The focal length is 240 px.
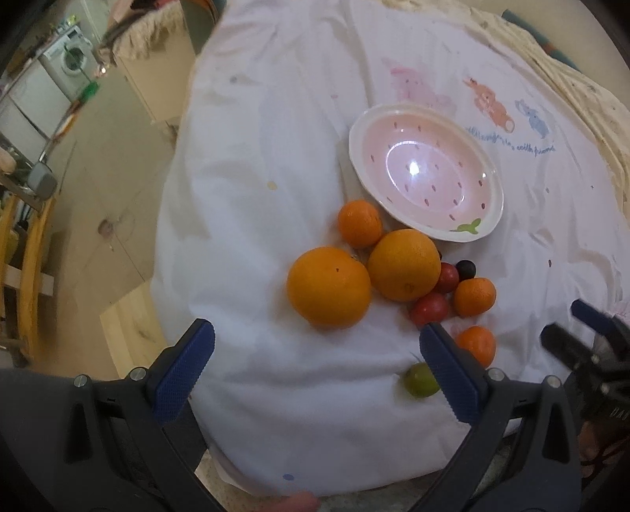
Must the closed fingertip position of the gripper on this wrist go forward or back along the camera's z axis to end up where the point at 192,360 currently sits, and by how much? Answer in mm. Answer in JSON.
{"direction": "back", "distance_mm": 50}

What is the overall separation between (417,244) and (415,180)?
4.33 inches

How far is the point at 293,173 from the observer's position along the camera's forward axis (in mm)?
224

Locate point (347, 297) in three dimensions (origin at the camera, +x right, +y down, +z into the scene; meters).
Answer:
(0.020, 0.029, 0.158)

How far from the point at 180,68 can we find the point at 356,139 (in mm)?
720

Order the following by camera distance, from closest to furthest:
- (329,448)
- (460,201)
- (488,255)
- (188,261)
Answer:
(329,448) → (188,261) → (488,255) → (460,201)

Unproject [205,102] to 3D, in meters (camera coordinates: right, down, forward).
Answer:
(-0.147, -0.198, 0.252)

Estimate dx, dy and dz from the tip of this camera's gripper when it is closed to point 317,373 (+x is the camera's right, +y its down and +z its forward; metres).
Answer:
(0.001, 0.059, 0.042)

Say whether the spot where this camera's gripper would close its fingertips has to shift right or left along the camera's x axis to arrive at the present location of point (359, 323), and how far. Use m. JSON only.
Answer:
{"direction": "right", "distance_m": 0.036}

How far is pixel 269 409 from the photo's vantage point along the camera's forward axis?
0.163 meters

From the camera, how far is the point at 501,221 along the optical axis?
23.1cm

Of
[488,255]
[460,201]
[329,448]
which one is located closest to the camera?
[329,448]

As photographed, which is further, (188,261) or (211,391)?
(188,261)

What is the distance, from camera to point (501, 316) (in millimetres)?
191

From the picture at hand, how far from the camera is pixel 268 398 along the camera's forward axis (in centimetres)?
16.5

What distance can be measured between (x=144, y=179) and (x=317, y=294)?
101.3cm

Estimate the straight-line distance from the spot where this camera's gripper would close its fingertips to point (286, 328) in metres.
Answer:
0.063

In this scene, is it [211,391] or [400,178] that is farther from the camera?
[400,178]

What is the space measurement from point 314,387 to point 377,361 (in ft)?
0.177

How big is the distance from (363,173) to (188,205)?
0.577 ft

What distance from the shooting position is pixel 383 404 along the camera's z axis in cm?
16.6

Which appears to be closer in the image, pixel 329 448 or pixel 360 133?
pixel 329 448

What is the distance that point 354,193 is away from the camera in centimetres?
23.3

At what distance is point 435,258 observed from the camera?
185mm

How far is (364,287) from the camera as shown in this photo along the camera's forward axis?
0.167m

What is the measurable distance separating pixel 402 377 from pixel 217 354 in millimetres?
153

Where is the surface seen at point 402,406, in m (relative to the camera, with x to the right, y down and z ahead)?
(0.072, 0.130, 0.166)
